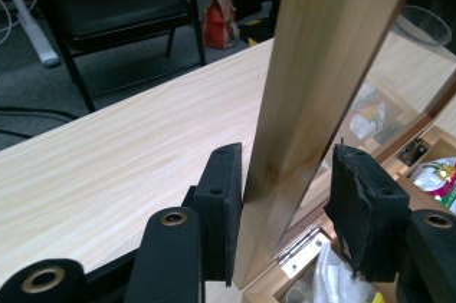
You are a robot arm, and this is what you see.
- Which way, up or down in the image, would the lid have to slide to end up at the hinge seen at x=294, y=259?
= down
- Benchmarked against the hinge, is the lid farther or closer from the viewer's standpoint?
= closer
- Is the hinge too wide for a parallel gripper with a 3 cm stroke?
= No
